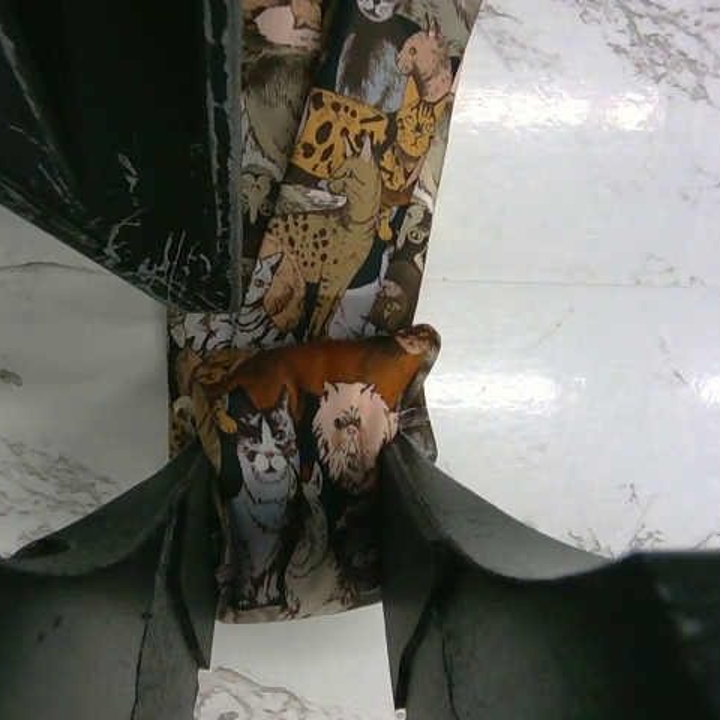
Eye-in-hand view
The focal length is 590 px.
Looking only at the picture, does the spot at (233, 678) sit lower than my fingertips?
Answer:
yes
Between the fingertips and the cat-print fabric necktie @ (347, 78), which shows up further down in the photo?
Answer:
the fingertips
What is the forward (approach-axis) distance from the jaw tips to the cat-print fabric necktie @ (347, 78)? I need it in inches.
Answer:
2.1 in
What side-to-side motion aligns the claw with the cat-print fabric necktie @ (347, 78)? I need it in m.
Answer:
right: 0.011 m
